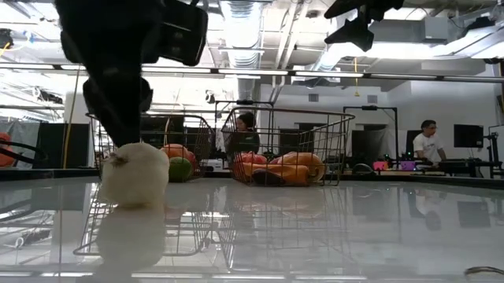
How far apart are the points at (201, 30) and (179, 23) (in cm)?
1.9
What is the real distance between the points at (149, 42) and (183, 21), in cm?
5.7
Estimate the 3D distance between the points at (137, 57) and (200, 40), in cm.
8.1
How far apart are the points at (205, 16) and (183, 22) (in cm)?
2.5
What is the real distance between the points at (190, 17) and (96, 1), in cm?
8.9
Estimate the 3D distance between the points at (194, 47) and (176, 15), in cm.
3.1
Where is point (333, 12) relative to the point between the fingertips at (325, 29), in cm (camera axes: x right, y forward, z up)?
0.3, -3.4, 1.4
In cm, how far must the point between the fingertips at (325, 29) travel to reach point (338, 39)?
3.7
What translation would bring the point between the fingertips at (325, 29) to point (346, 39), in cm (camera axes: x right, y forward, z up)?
4.4, 2.1, -1.0
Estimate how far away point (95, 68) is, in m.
0.160
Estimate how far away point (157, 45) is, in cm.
24.4
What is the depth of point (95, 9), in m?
0.152
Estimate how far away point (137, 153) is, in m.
0.218
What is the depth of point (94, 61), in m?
0.160
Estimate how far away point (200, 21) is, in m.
0.232
